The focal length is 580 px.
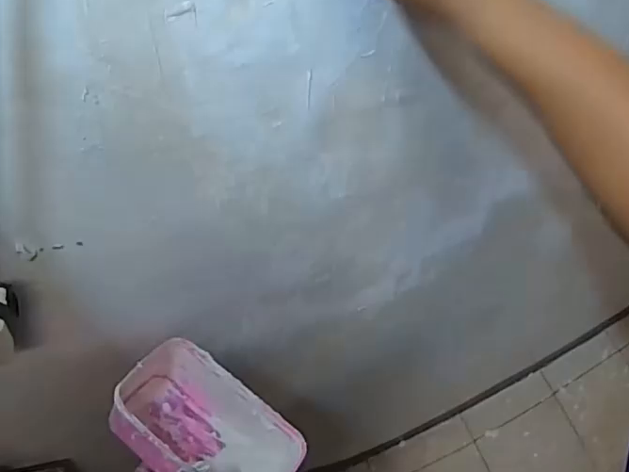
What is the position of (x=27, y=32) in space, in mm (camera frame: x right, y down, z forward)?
(-186, -138, 335)

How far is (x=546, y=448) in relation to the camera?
61.16 inches

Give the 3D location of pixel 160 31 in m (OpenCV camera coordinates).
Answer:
(-0.105, -0.145, 0.383)

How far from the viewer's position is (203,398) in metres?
0.621

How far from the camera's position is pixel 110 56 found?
1.238ft

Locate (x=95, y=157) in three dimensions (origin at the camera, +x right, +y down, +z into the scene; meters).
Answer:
(-0.172, -0.063, 0.432)

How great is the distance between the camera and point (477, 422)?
1576mm

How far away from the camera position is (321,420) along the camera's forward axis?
1.113 meters

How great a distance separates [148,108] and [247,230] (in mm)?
191

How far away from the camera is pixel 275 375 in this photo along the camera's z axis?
86.3 centimetres

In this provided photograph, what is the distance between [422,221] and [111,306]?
0.388m

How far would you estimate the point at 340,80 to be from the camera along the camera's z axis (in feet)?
1.609

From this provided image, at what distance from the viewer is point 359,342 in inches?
36.13

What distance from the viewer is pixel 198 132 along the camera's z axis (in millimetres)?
463
